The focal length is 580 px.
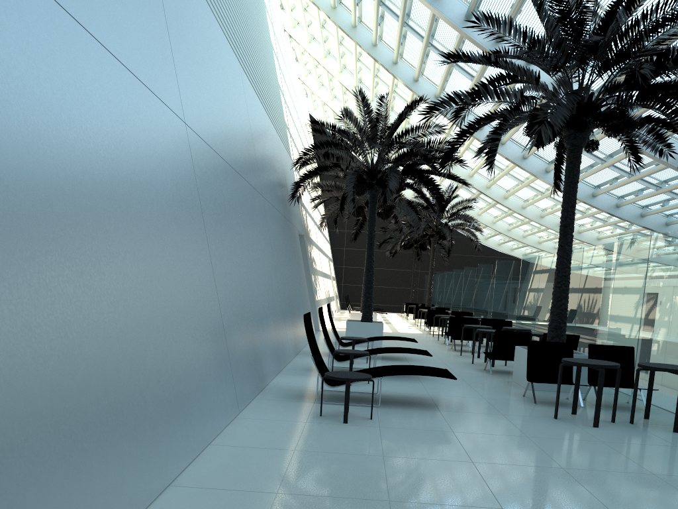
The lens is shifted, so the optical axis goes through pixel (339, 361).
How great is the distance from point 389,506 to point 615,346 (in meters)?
6.33

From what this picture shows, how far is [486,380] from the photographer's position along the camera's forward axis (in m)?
10.5

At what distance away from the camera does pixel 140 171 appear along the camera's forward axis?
15.4 feet

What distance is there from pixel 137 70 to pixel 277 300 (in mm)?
6293

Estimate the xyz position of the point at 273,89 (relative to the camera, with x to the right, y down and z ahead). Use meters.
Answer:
(-1.93, -8.04, 17.06)

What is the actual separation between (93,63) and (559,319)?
8200 mm

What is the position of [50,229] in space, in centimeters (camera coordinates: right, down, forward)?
(-157, -72, 315)

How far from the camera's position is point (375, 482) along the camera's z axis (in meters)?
4.60

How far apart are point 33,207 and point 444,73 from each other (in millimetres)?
18276

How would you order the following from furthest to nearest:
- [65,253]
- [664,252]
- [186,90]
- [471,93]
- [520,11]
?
[520,11] > [471,93] > [664,252] > [186,90] > [65,253]

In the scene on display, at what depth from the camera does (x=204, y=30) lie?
8171 millimetres

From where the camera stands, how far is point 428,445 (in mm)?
5797

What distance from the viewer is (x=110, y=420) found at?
11.5ft

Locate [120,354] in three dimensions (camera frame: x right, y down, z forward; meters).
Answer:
(-1.43, -0.05, 3.78)

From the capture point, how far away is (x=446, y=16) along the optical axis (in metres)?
14.7

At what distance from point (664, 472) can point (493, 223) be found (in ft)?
97.1

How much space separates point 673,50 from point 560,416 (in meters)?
6.09

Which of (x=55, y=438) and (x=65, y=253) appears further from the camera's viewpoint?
(x=65, y=253)

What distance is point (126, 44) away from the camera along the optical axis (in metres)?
4.83

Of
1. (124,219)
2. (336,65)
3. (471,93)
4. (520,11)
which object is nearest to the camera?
(124,219)

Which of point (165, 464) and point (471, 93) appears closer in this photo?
point (165, 464)

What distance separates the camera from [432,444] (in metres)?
5.85

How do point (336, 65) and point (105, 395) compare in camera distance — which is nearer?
point (105, 395)
